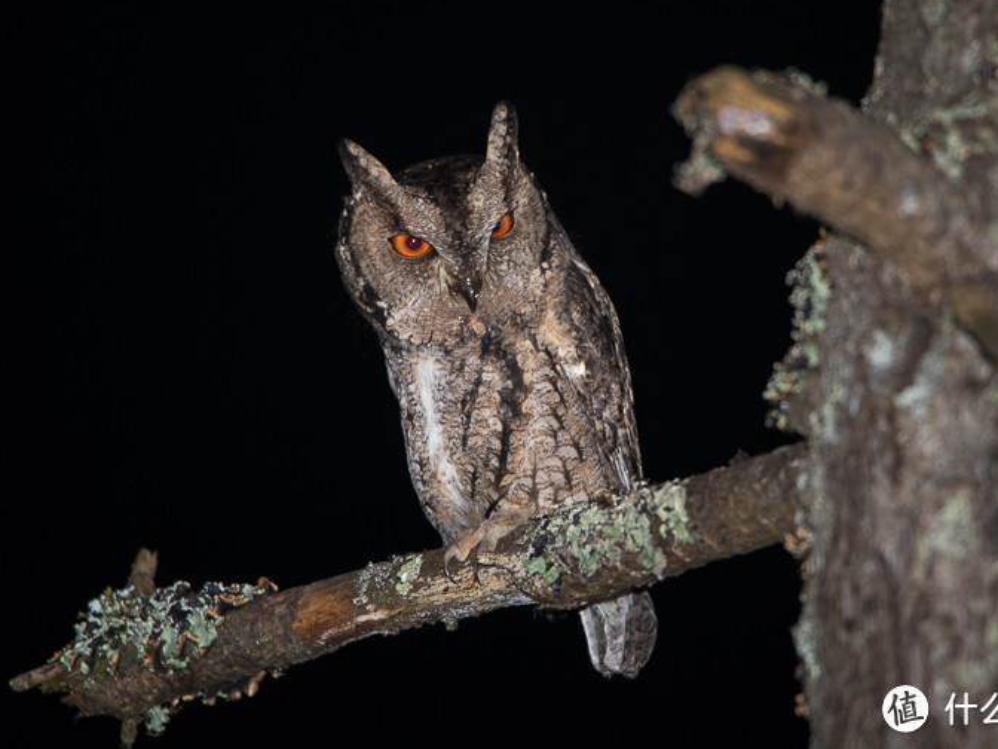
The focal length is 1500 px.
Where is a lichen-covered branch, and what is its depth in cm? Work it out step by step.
Pixel: (409, 593)
Edge pixels: (17, 688), (801, 492)
Apparent size = √((801 − 17)² + (688 − 492)²) = 808 px
Actual size ≈ 26.3 cm
Distance from the camera = focal length × actual size / apparent size = 1500 × 26.3 / 808 = 48.8 cm
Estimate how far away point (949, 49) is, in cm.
34.1
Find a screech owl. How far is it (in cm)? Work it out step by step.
Pixel: (493, 357)
Edge pixels: (422, 165), (623, 673)
Apparent size = √((623 − 422)² + (673 − 165)²) = 546 px
Actual size ≈ 20.8 cm
Distance from the camera = focal length × actual size / apparent size = 1500 × 20.8 / 546 = 57.1 cm
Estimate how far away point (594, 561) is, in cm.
43.7
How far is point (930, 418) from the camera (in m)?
0.325
